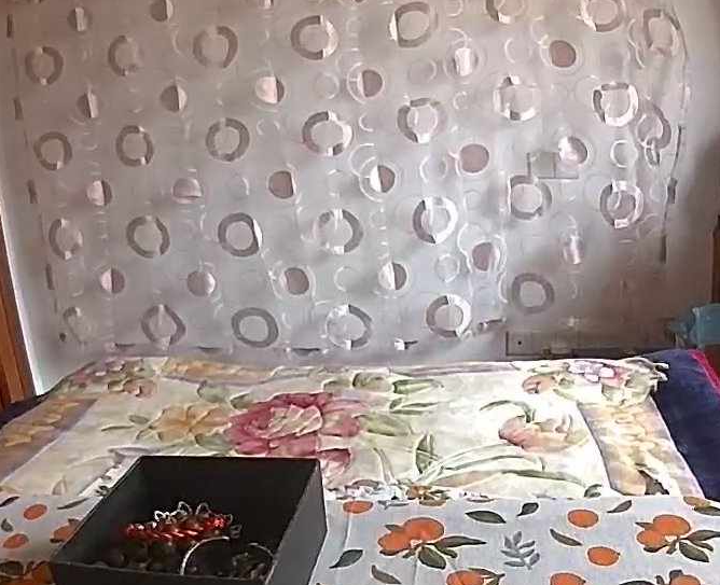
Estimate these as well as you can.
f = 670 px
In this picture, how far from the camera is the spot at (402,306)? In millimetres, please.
About 2215 millimetres
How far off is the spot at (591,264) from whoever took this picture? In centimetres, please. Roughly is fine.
About 211 centimetres
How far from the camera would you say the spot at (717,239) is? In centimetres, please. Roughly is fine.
About 204 centimetres
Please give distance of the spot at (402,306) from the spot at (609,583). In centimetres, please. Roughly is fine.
About 187 centimetres
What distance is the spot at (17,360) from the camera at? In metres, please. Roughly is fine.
About 2.20 metres
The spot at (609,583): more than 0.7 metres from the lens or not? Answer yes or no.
No
